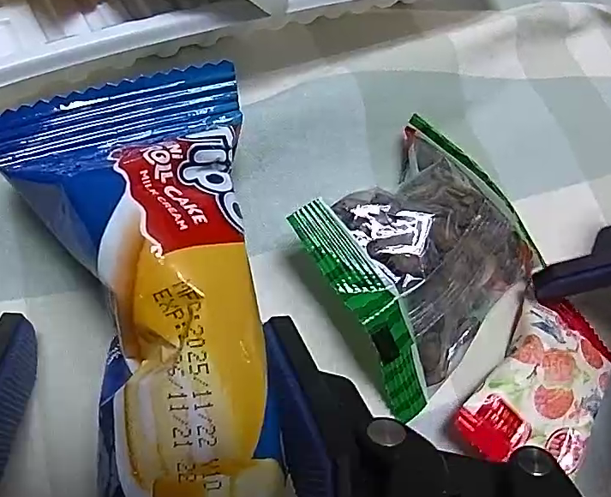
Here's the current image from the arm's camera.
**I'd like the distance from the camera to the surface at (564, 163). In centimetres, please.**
20.5 cm

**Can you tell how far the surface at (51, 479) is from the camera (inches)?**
4.1 in

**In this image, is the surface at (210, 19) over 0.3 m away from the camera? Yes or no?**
no

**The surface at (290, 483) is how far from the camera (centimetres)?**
10.1 cm

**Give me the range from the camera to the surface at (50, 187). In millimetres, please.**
117 mm

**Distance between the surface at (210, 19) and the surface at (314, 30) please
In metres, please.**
0.061 m

